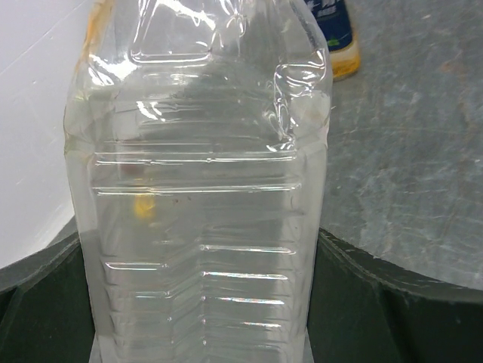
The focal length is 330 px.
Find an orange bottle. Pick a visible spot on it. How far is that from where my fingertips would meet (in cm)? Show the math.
Where the fingertips would meet: pixel (203, 223), depth: about 14.9 cm
Orange bottle: pixel (339, 38), depth: about 42.7 cm
Forward = object depth - fingertip depth = 42.7 - 14.9 = 27.8 cm
Right of the fingertips: about 17.6 cm
Down from the fingertips: about -20.8 cm
Straight-line distance = sqrt(forward^2 + right^2 + down^2) = sqrt(27.8^2 + 17.6^2 + (-20.8)^2) = 38.9 cm
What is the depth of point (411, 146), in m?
0.356
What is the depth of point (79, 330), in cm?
10.7
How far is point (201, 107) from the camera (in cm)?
8.5
